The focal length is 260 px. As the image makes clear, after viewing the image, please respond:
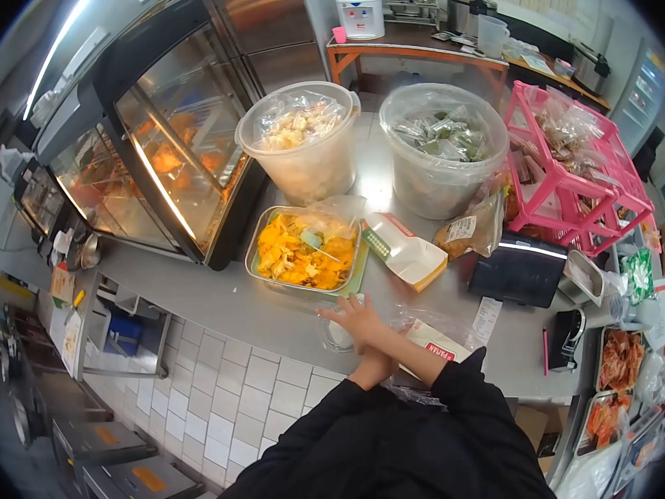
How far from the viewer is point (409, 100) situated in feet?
1.71

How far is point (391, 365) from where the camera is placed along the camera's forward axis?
1.421 ft

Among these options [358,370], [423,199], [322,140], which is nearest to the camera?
[358,370]

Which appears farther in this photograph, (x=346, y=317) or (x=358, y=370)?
(x=346, y=317)

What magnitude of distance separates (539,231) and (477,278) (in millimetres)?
247

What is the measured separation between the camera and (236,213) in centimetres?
69.8

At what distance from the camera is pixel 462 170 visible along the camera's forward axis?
42.0 centimetres

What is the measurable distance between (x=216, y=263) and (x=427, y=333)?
539 millimetres

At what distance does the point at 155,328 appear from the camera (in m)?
1.31

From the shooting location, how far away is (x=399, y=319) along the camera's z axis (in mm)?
480

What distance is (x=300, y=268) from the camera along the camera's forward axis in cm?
61.8

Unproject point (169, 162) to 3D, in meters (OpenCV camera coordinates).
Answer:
(-0.365, -0.199, 0.465)

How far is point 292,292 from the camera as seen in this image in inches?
25.27

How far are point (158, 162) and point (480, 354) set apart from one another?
30.06 inches

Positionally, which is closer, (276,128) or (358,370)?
(358,370)

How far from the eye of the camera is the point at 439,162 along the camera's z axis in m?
0.42

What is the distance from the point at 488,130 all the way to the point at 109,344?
201.9 cm

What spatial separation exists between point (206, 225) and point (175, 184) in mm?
175

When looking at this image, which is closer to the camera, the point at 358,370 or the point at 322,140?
the point at 358,370

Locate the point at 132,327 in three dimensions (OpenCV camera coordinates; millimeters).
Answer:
(-1315, 497, 1243)

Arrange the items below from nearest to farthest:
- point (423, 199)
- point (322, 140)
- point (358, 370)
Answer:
point (358, 370)
point (322, 140)
point (423, 199)

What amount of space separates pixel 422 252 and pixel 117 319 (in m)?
1.78

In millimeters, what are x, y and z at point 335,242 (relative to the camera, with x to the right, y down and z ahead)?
(7, -17, 635)
